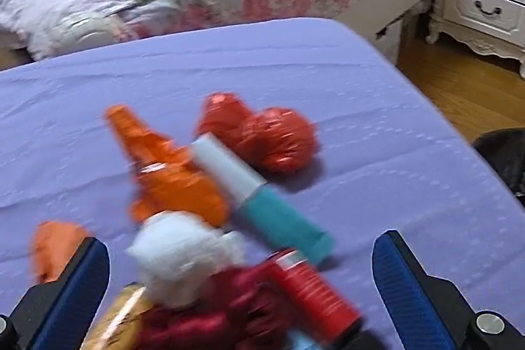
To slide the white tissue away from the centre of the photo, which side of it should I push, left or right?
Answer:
right
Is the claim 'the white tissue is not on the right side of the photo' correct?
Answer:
yes
